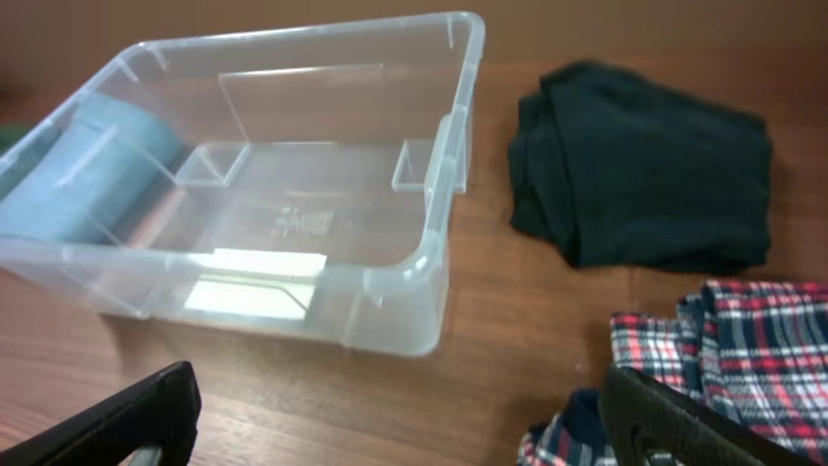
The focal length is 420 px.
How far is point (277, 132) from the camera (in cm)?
50.2
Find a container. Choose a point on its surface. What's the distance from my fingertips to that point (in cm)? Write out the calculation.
Where the fingertips would meet: pixel (409, 385), depth ≈ 9.5 cm
Container: pixel (228, 201), depth ≈ 46.4 cm
Ahead = object depth − fingertip depth = 46.4 − 9.5 = 36.9 cm
Right of the fingertips ≈ -20.1 cm
Down from the fingertips ≈ -6.8 cm
Straight-line distance = √(ahead² + right² + down²) = √(36.9² + (-20.1)² + (-6.8)²) = 42.6 cm
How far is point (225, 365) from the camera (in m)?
0.341
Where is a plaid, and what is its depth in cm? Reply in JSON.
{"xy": [738, 355], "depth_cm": 24.3}
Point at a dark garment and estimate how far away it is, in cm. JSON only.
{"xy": [639, 162], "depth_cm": 33.3}
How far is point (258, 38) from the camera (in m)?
0.411
